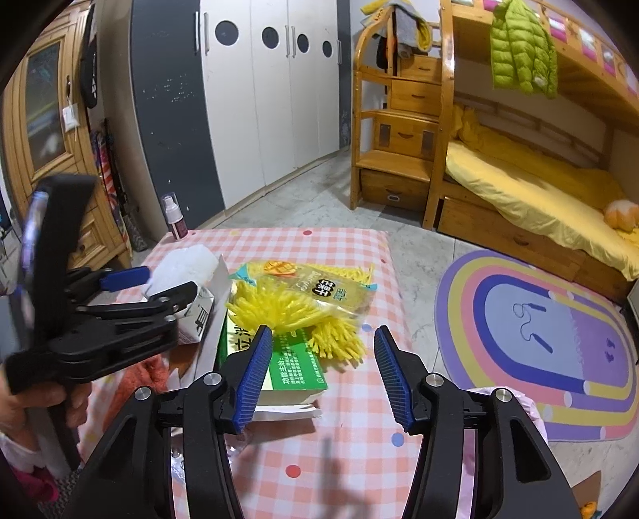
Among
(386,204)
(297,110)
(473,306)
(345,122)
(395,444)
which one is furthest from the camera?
(345,122)

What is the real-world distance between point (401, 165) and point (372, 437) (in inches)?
52.41

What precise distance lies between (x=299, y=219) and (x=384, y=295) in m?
1.079

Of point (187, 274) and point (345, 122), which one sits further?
point (345, 122)

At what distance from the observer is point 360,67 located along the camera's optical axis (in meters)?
0.889

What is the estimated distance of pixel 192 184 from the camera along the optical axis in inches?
41.39

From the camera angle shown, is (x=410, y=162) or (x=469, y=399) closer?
(x=469, y=399)

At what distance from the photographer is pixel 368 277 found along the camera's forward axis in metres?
0.318

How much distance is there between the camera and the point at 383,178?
1287 mm

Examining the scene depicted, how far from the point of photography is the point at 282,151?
158.3 centimetres

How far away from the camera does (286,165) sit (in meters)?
1.692

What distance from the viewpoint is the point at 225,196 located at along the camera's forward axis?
1.295 meters

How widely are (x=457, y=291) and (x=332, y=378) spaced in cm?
83.7

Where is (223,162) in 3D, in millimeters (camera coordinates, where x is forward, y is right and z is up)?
(1182, -547, 600)

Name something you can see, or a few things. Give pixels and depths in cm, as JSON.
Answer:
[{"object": "yellow fringed duster", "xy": [304, 315], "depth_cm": 20.0}, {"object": "green-and-white cardboard box", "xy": [288, 367], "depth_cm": 19.0}]

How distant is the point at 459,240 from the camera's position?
113.8 centimetres

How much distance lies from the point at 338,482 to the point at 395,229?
1.201m

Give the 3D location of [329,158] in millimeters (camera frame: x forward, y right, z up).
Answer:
(2215, 66, 1096)
